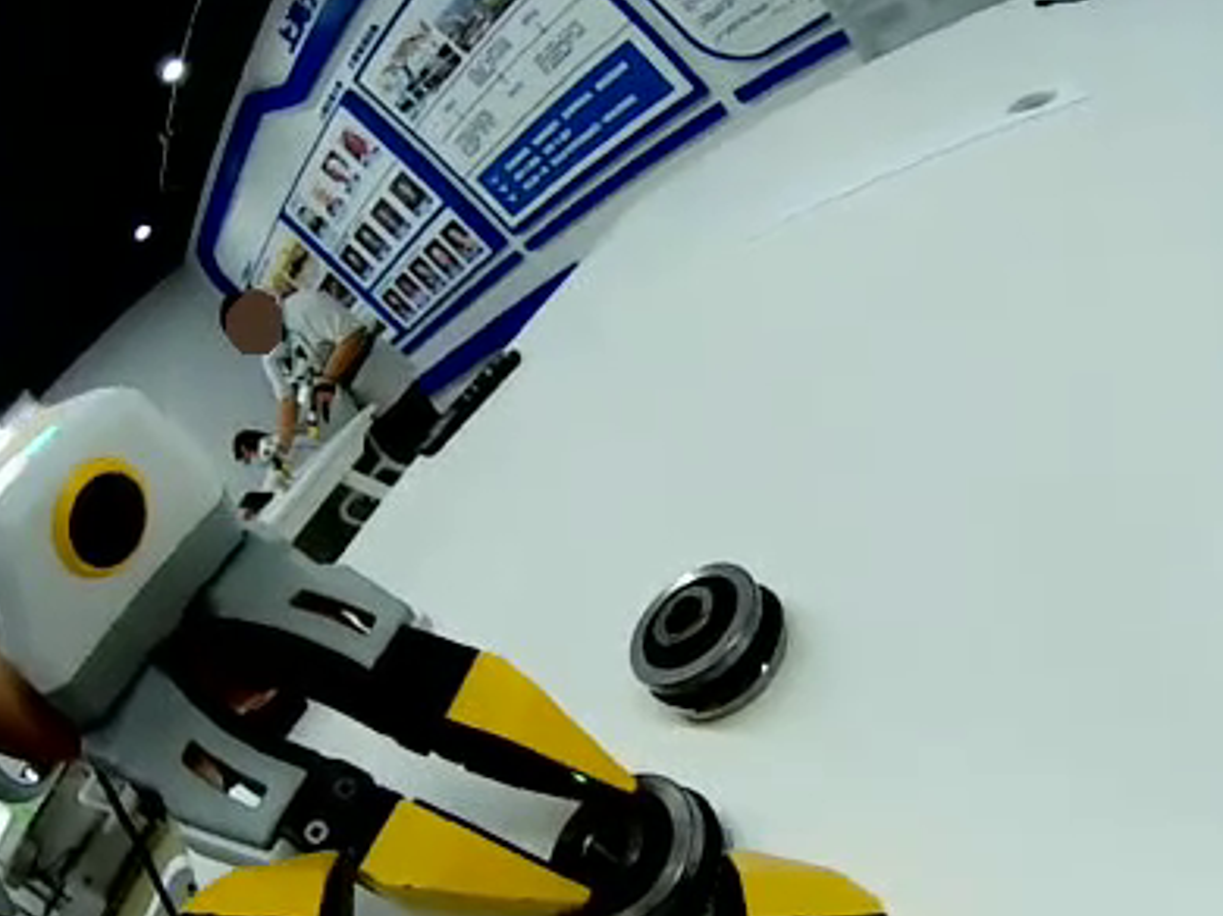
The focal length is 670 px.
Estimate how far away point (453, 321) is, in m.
3.455
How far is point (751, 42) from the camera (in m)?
1.587
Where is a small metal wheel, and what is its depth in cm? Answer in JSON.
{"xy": [713, 635], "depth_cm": 16.6}
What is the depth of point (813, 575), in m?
0.180
